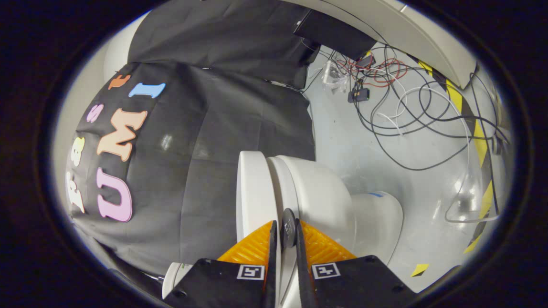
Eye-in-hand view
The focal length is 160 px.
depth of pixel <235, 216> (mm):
615
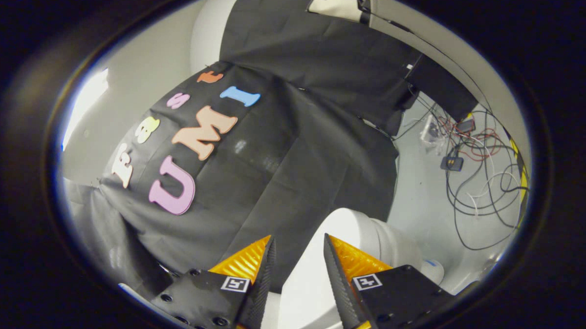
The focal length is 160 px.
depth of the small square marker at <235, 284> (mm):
53
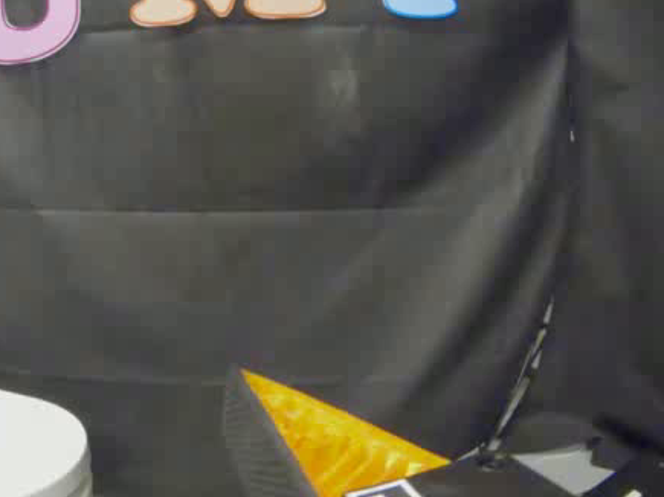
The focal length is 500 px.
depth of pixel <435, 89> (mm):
856
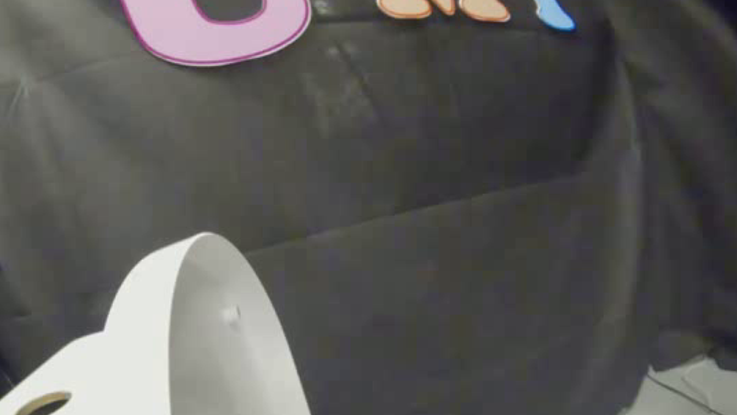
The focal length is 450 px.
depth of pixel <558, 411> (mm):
867
